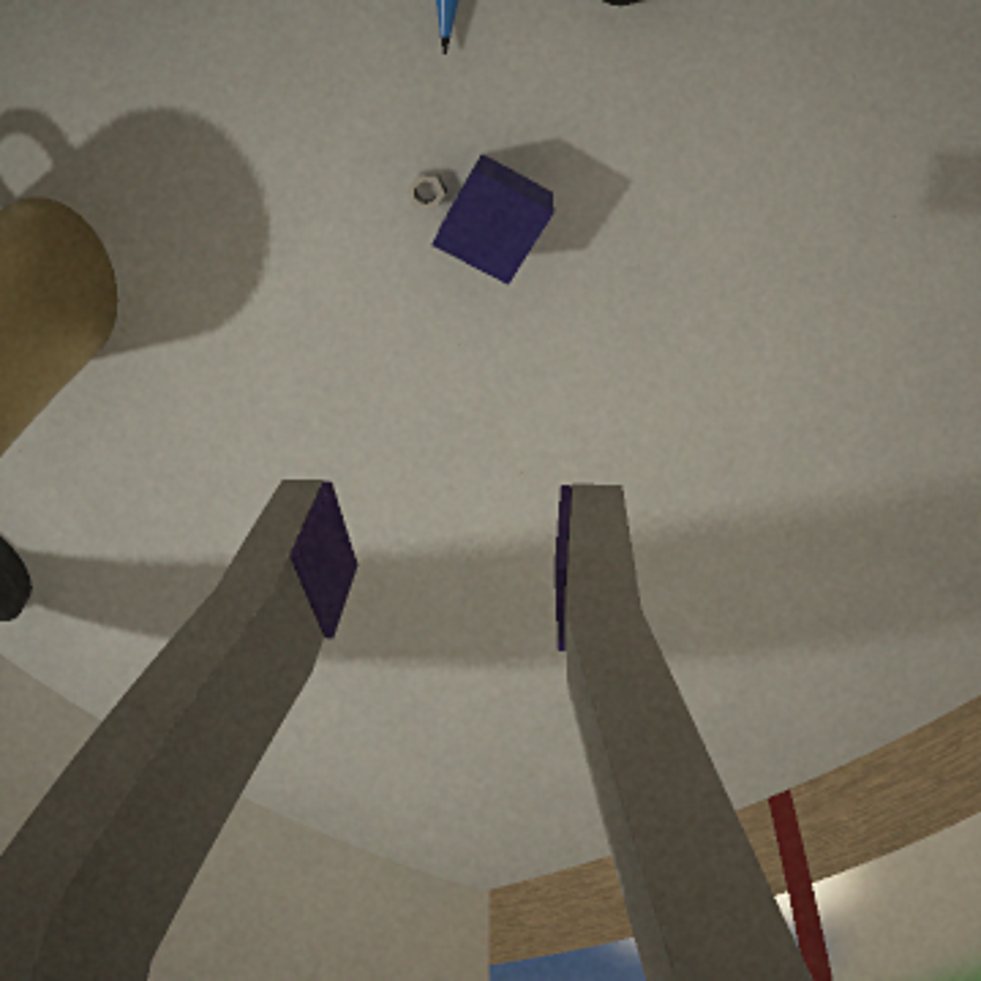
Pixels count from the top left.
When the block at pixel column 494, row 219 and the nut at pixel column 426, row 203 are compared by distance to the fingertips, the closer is the block.
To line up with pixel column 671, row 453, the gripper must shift right.
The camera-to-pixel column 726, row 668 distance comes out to 0.433 metres.
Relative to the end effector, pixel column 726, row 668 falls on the right.
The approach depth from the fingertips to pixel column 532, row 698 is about 0.165 metres.
